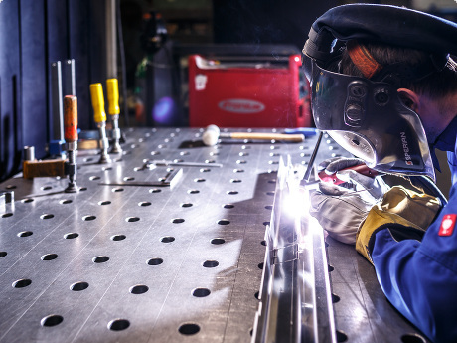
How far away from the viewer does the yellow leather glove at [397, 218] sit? 137.1 cm
